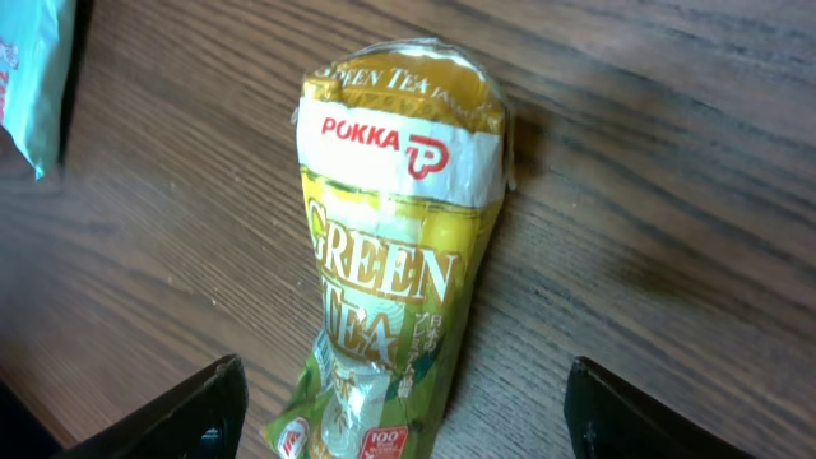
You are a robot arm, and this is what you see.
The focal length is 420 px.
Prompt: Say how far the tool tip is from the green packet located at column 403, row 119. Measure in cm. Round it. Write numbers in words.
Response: six centimetres

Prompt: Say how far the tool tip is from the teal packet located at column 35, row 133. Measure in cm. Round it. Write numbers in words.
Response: twenty-four centimetres

